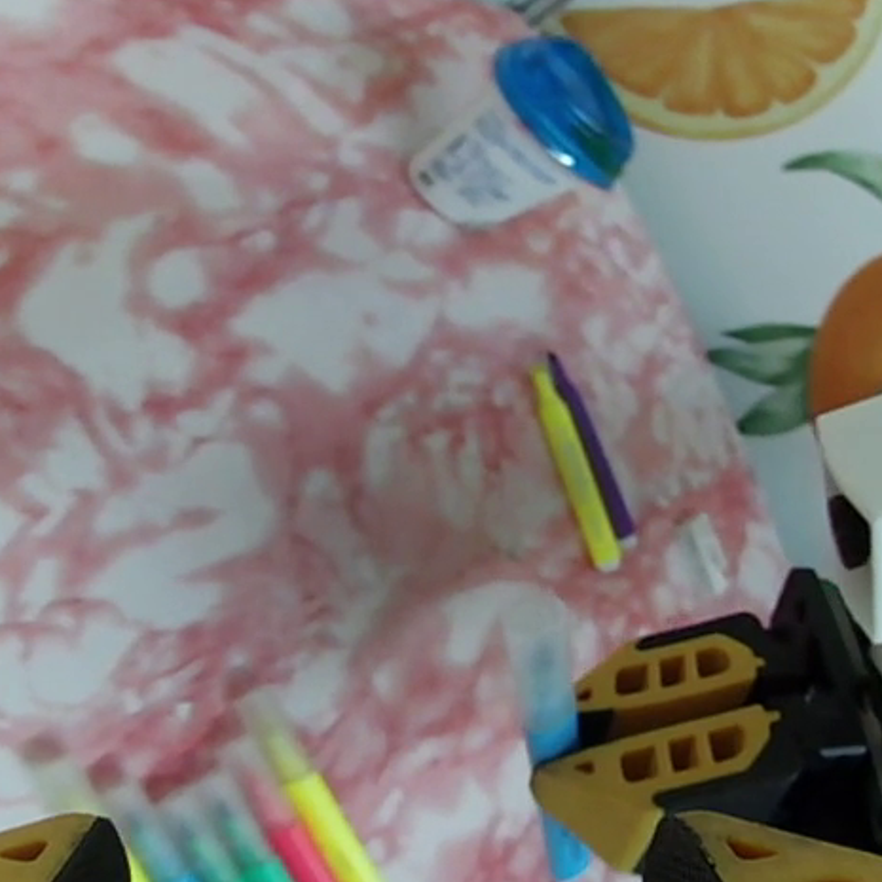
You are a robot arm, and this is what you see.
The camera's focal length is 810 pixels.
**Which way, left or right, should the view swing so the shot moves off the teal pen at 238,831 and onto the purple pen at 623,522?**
right

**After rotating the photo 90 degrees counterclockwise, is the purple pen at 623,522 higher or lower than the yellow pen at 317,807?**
higher

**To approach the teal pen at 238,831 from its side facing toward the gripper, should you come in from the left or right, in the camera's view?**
right

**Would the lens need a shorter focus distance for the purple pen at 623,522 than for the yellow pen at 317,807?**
no

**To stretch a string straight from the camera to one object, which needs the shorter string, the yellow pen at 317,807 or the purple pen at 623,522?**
the yellow pen

